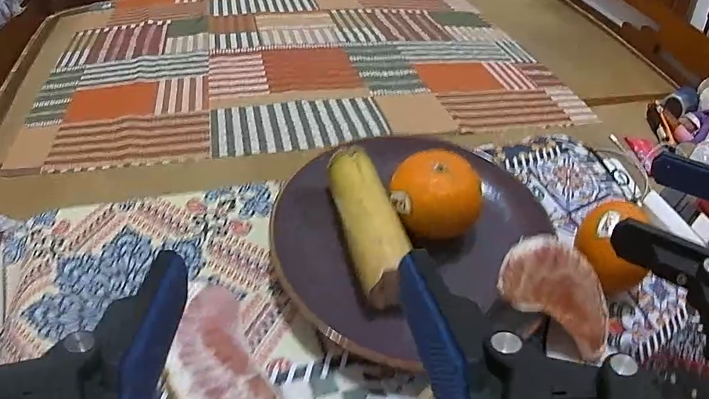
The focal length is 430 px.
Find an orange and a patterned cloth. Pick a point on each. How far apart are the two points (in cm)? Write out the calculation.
Orange: pixel (434, 186), depth: about 25.1 cm
Patterned cloth: pixel (199, 73), depth: about 82.2 cm
Difference across the image: about 32.6 cm
Depth difference = 82.2 - 25.1 = 57.1 cm
Total distance = sqrt(difference across the image^2 + depth difference^2) = sqrt(32.6^2 + 57.1^2) = 65.8 cm
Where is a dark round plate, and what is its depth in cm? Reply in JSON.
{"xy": [307, 236], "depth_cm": 26.8}
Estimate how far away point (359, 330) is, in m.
0.211
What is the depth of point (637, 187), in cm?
56.2
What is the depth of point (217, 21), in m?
1.017
